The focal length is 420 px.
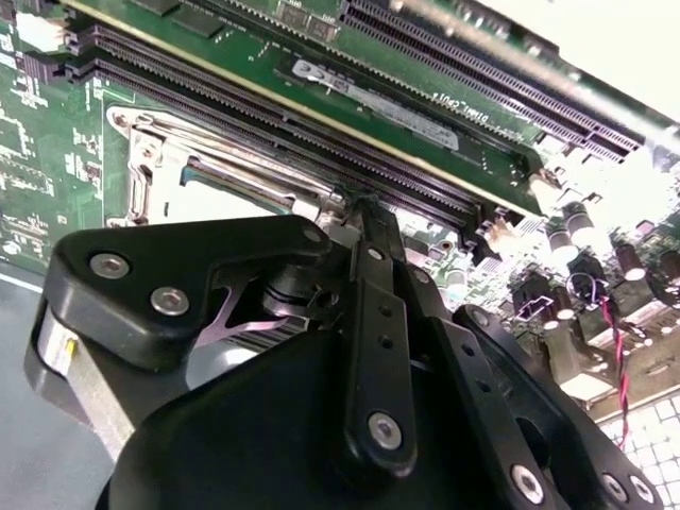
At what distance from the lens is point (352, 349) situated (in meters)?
0.079

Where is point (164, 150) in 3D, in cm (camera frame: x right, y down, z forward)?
(-6.1, -3.5, 14.6)

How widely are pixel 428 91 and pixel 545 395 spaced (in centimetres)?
8.8

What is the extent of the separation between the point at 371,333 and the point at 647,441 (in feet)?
0.429

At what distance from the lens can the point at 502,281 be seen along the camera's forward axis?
0.566ft

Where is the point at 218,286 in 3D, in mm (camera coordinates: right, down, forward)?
(-27, 8, 94)

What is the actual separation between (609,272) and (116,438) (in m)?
0.169

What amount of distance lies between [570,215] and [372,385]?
0.111 meters

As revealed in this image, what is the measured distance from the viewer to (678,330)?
152 millimetres

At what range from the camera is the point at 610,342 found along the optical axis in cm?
16.4

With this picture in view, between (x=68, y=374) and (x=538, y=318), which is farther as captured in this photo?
(x=538, y=318)

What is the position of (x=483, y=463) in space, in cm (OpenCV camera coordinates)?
(2.4, 3.4, 6.8)

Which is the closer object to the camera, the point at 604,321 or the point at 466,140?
the point at 466,140

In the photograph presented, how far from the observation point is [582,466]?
83mm

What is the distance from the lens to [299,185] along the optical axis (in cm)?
15.2

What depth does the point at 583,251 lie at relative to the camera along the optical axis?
155 mm

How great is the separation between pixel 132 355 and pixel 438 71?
105mm

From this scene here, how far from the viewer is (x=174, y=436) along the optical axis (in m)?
0.057

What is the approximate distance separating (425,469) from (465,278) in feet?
0.355

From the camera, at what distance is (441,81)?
0.121 meters

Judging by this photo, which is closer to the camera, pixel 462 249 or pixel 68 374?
pixel 68 374

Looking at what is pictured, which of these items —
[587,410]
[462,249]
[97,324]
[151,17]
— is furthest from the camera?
[587,410]

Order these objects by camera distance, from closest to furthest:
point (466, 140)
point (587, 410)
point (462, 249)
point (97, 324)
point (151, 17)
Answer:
point (97, 324) < point (151, 17) < point (466, 140) < point (462, 249) < point (587, 410)
